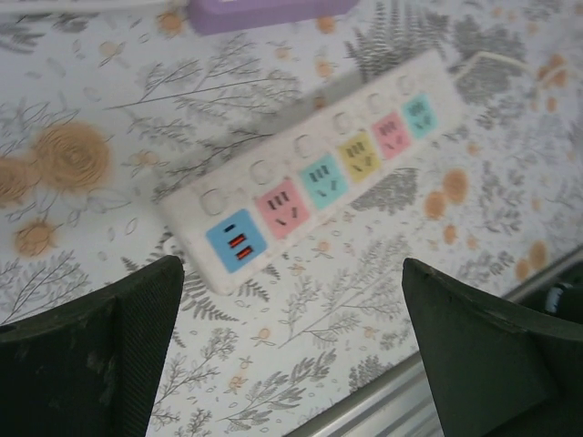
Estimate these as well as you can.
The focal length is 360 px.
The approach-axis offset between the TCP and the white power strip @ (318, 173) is 5 in.
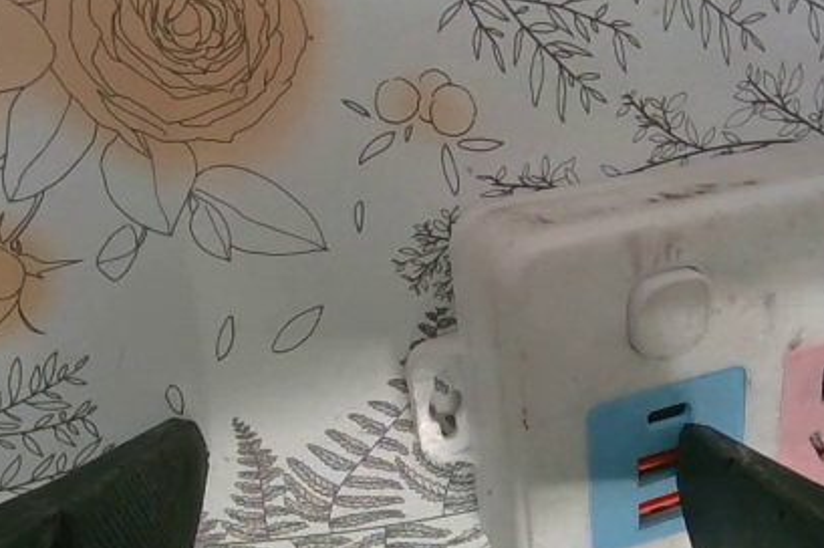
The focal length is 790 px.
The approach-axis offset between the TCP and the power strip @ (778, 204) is 1 in.
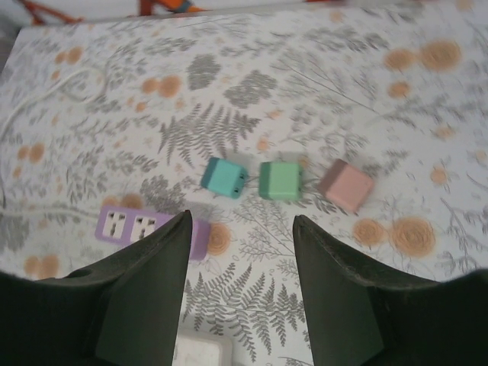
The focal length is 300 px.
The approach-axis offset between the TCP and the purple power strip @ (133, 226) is 5 in.
